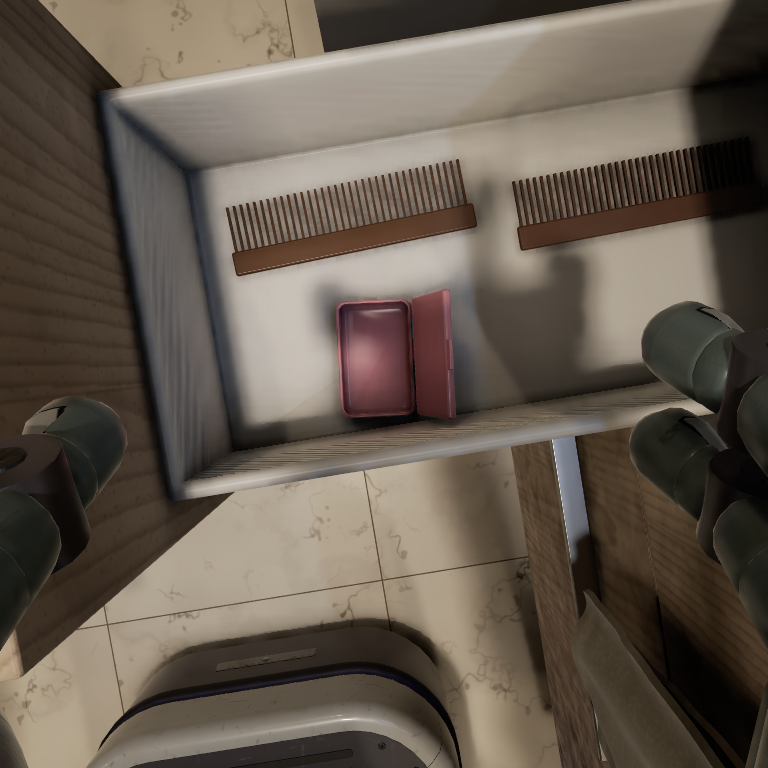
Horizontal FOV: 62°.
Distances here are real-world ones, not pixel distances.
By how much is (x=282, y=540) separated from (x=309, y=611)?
11.8 cm

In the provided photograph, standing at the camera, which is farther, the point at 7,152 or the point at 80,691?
the point at 80,691

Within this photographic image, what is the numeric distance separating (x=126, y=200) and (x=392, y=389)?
181 mm

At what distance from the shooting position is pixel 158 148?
341mm

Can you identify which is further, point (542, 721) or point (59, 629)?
point (542, 721)

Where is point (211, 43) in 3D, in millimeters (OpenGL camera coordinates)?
(-257, 507, -941)

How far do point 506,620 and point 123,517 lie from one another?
84.2 centimetres

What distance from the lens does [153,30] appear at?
0.94m

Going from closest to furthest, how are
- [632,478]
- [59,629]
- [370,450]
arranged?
[59,629]
[370,450]
[632,478]

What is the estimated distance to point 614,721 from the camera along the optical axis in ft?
1.31

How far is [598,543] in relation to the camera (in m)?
0.54

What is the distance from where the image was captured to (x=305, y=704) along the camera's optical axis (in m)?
0.74

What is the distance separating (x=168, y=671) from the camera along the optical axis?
904 millimetres

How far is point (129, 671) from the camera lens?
3.211 feet

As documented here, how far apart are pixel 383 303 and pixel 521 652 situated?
781mm

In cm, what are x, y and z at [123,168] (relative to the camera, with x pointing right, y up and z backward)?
(-11.8, 9.8, -28.7)

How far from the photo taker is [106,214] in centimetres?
27.8

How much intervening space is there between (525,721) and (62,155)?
39.95 inches

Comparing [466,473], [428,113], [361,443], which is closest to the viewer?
[361,443]

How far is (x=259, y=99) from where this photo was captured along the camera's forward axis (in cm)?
30.3

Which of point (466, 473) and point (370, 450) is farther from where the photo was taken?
point (466, 473)

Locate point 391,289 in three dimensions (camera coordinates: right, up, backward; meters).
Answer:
(0.005, 0.058, -0.388)

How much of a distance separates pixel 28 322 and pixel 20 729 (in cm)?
106.0
